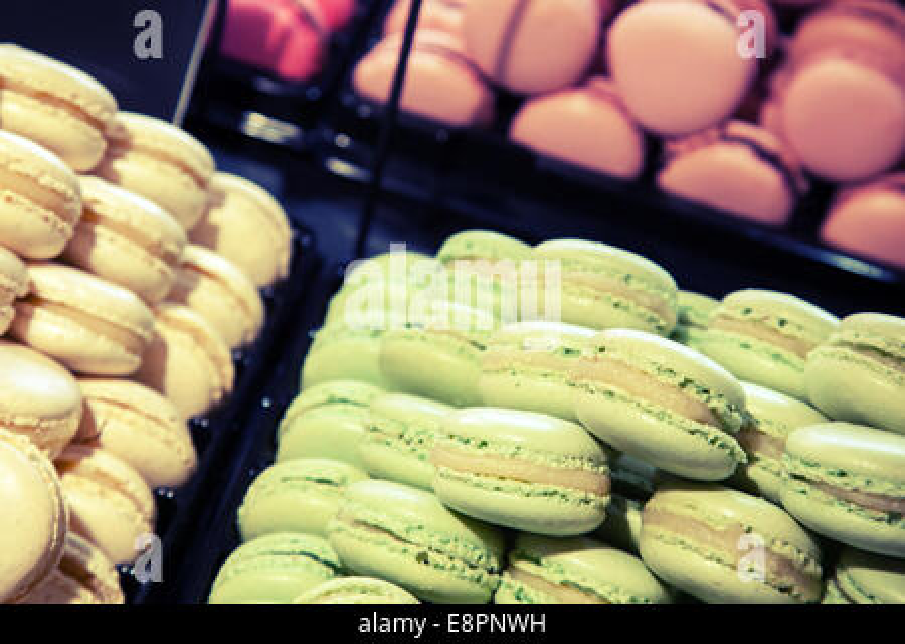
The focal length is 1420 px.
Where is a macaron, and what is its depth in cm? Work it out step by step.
Pixel: (729, 546)
Edge pixels: (642, 518), (821, 582)
Size in the image = sqrt((821 - 642)**2 + (582 - 518)**2) = 190 px
Physical size ~ 4.8 cm
Depth = focal length * physical size / size in the image = 1420 * 4.8 / 190 = 35.9 cm
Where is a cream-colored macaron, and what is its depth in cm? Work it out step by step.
Pixel: (83, 320)
Edge pixels: (29, 296), (145, 347)
Size in the image = sqrt((145 - 29)**2 + (347 - 296)**2) = 127 px
Physical size ~ 3.9 cm
Depth = focal length * physical size / size in the image = 1420 * 3.9 / 127 = 43.6 cm
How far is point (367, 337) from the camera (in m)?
0.46
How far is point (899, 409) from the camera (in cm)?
36.2
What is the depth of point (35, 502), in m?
0.36
